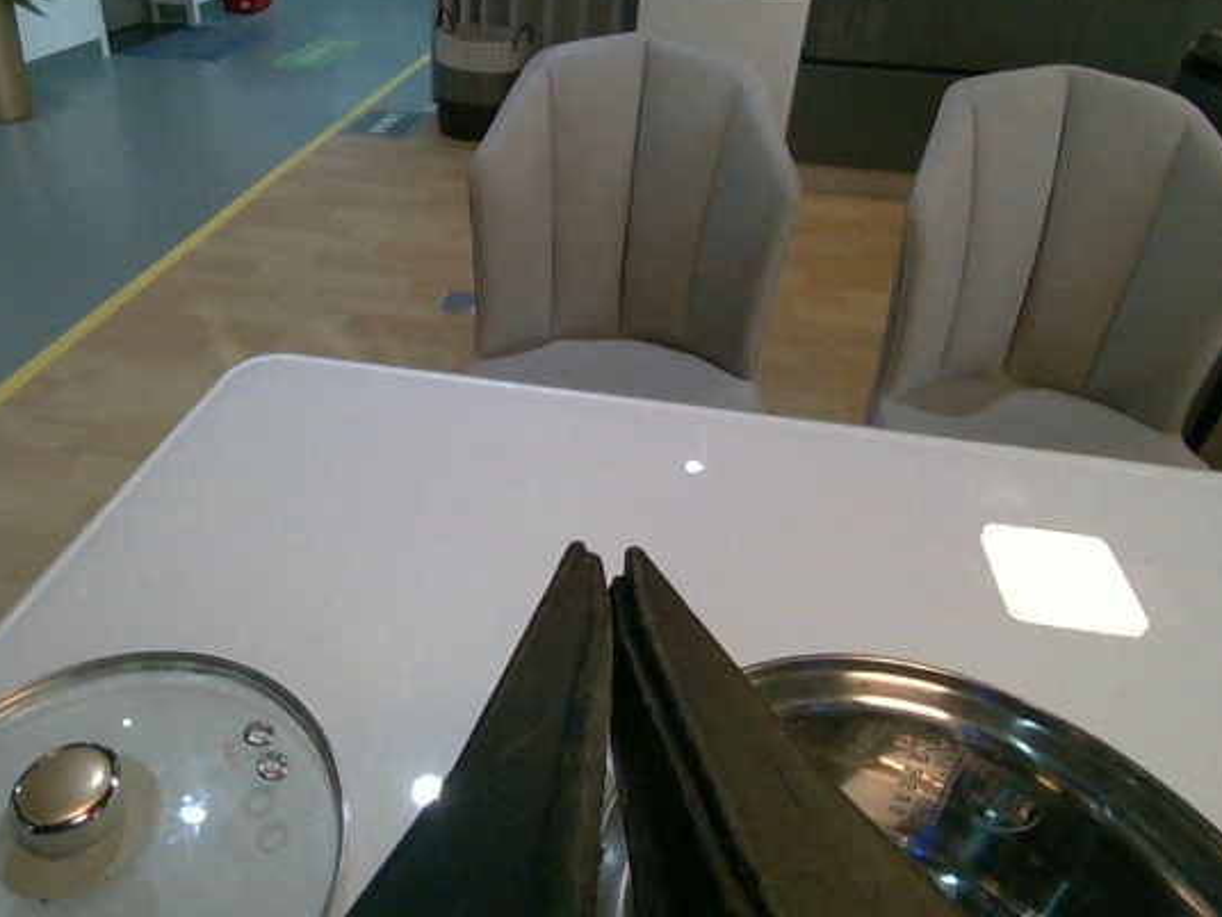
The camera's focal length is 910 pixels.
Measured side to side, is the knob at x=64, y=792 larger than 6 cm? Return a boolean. False
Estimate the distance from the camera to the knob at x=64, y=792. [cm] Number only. 40
